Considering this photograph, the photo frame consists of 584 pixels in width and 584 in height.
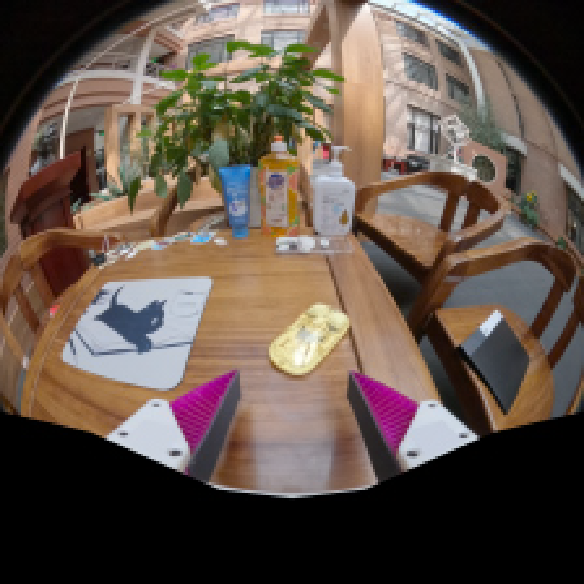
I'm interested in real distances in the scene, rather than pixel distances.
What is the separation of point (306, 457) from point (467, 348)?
468 mm

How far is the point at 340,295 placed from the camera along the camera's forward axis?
332 mm

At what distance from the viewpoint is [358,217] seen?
108.6 cm

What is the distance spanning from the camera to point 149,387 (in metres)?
0.199

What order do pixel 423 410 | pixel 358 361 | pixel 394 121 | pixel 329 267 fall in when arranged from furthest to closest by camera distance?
pixel 394 121, pixel 329 267, pixel 358 361, pixel 423 410

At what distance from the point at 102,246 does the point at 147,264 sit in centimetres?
46.7

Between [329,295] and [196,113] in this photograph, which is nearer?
[329,295]

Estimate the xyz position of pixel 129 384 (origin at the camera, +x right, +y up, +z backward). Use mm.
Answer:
(-191, -109, -197)

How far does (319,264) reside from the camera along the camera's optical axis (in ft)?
1.303

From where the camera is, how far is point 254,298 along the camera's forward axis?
32.5 cm

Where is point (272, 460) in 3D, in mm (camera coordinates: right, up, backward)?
(-17, -143, -153)

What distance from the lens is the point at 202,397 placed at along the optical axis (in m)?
0.116

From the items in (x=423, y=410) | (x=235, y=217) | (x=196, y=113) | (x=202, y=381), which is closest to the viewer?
(x=423, y=410)

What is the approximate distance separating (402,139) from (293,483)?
347.97 inches

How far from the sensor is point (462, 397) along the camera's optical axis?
37.8 centimetres

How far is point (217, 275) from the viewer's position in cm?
37.4

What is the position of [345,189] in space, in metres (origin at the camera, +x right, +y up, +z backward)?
(0.107, 0.207, -0.421)

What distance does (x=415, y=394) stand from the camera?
0.195 metres

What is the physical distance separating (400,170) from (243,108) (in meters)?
6.232

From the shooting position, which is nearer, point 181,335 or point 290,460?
point 290,460

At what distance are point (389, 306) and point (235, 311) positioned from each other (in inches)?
8.50

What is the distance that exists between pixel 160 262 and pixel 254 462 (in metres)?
0.415

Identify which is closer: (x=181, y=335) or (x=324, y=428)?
(x=324, y=428)
